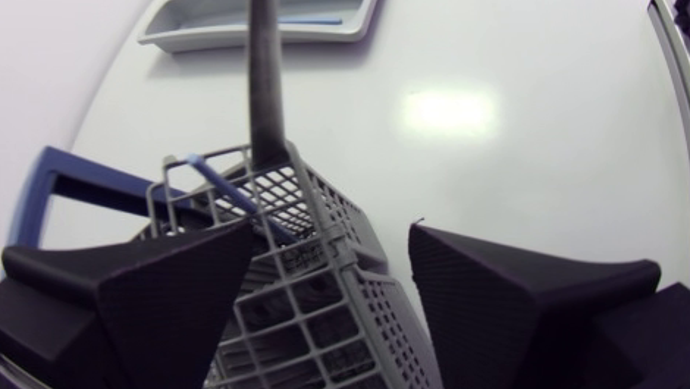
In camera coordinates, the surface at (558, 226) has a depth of 0.208m.
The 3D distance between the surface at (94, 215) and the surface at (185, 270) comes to 0.455m.
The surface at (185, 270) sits 0.071m from the camera.
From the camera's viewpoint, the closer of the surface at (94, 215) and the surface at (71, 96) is the surface at (94, 215).
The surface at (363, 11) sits 0.287m from the camera.
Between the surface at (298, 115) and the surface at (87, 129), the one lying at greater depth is the surface at (87, 129).
